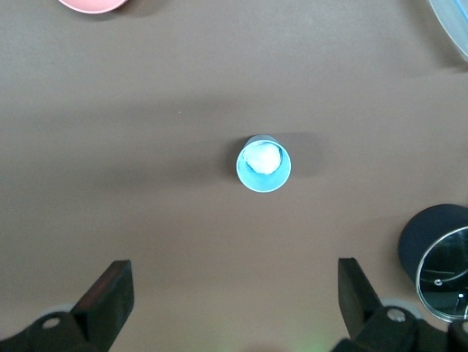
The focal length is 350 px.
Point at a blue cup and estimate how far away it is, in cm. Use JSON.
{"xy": [260, 182], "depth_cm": 54.3}
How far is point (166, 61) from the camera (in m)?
0.538
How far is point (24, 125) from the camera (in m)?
0.560
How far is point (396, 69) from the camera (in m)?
0.541
